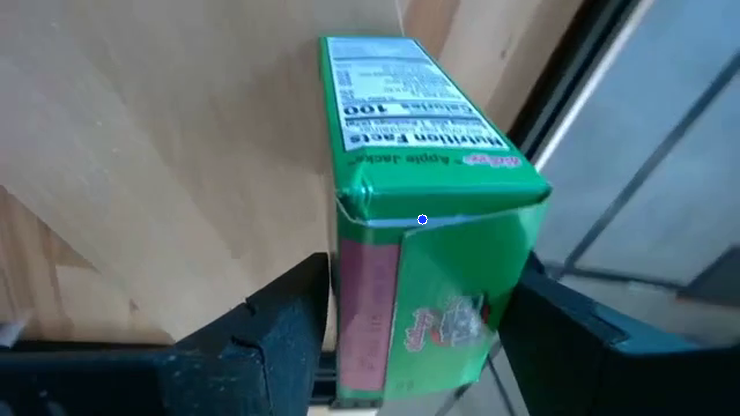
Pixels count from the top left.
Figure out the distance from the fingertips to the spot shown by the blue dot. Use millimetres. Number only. 44
